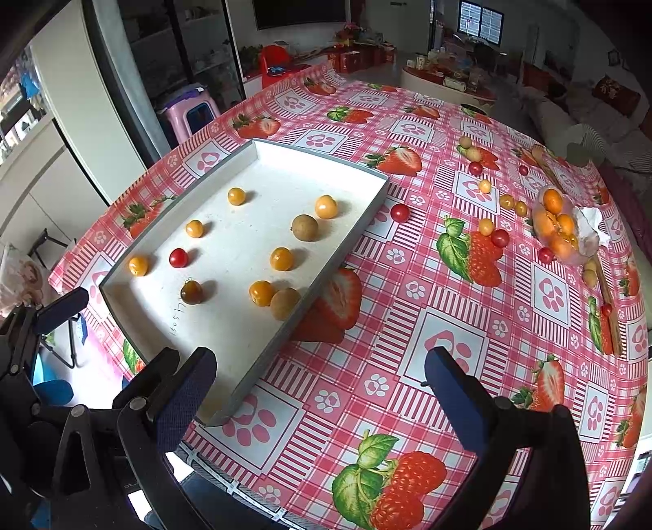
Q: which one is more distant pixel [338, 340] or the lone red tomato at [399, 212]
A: the lone red tomato at [399, 212]
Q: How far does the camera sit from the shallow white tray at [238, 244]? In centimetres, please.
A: 25.1 centimetres
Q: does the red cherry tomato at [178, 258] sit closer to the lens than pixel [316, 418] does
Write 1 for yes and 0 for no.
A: 0
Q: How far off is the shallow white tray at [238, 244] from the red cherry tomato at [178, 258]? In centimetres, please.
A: 6.6 centimetres
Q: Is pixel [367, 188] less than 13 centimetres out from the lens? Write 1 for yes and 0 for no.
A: 0
